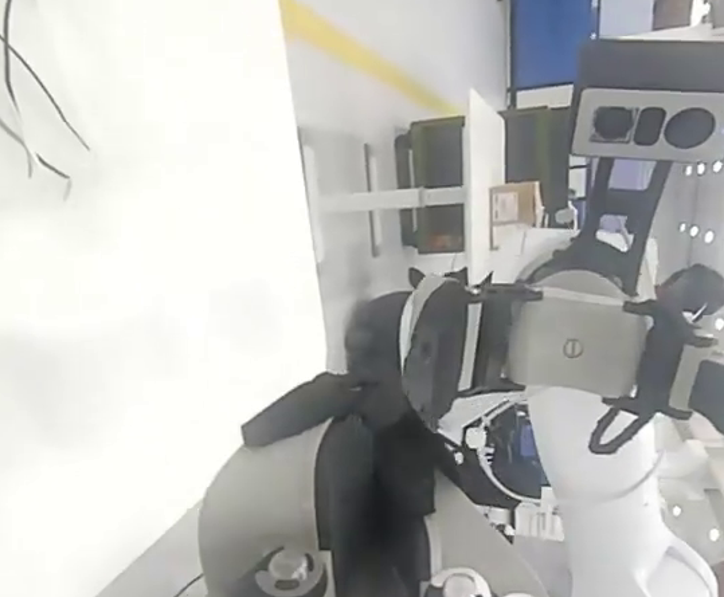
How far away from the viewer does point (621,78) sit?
25.9 centimeters
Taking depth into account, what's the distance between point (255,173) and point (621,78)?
36.5 centimeters
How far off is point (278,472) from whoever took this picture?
10.8 centimeters
